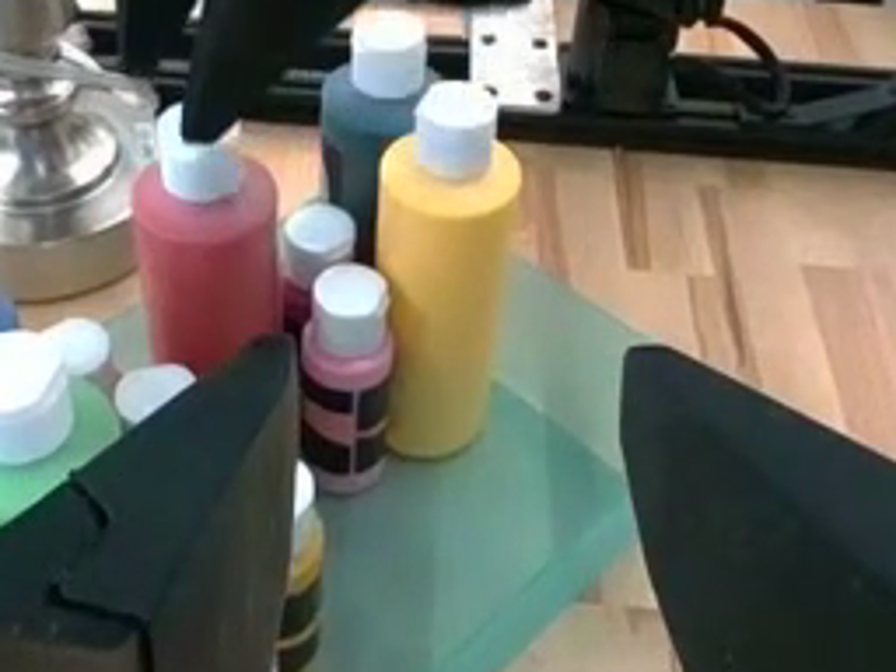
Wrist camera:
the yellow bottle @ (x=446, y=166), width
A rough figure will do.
43 mm.
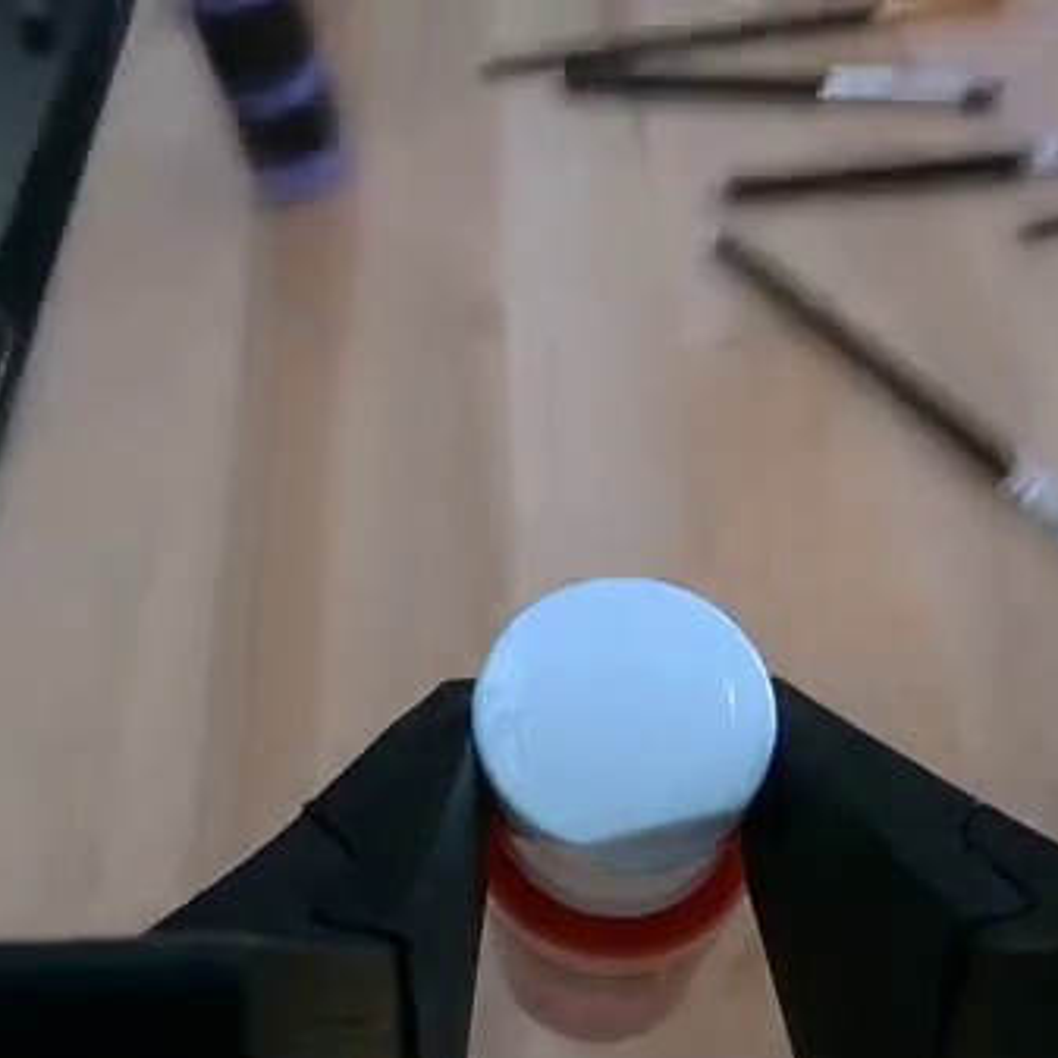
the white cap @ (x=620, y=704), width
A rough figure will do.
25 mm.
